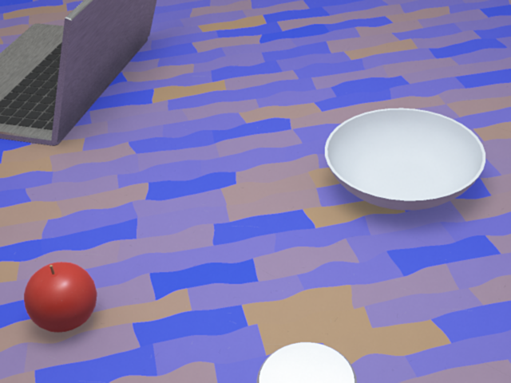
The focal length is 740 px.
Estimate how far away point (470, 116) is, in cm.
95.3
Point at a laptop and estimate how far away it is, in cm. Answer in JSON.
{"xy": [82, 68], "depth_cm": 92.5}
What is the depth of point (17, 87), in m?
1.054
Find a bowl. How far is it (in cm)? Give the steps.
Position in the image: (405, 158)
Edge pixels: (326, 159), (485, 159)
Apparent size = 485 - 326 = 159 px
Physical size ≈ 17.2 cm
Depth = focal length × physical size / apparent size = 740 × 17.2 / 159 = 80.1 cm
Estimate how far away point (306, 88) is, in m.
1.032
